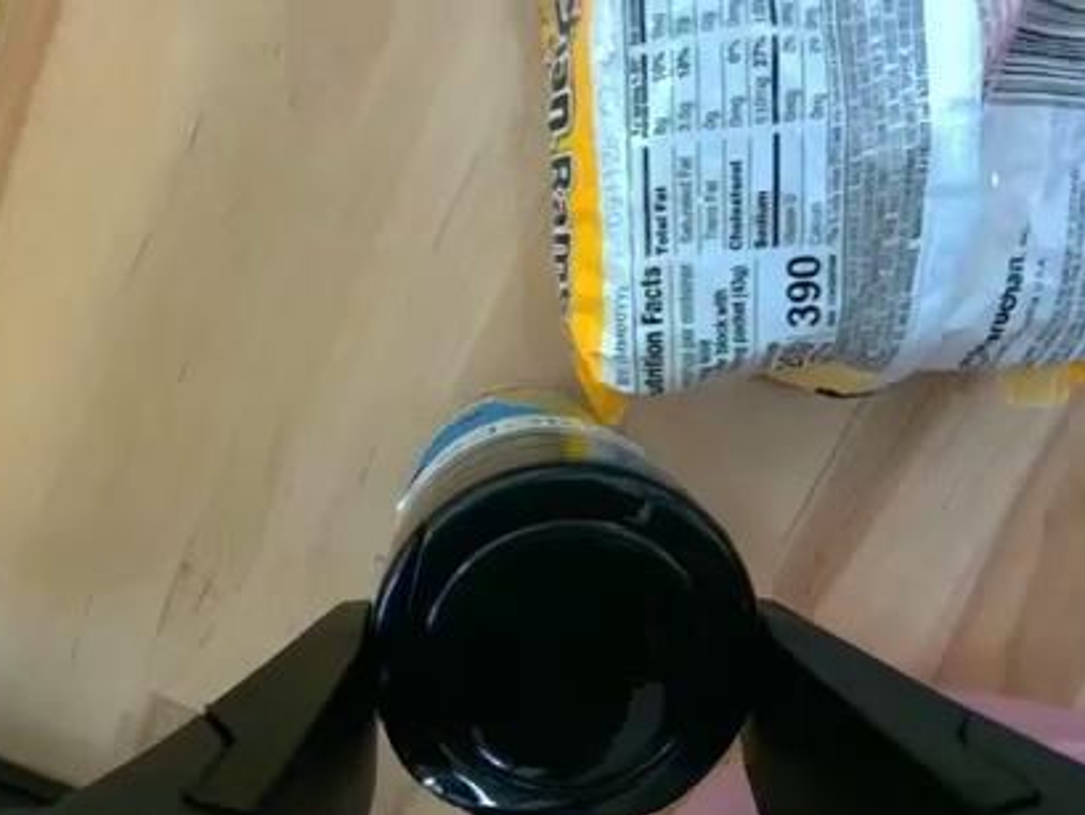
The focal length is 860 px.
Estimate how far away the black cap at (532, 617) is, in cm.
9.3
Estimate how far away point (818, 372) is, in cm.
16.1
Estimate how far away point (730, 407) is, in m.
0.198
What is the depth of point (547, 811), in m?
0.094
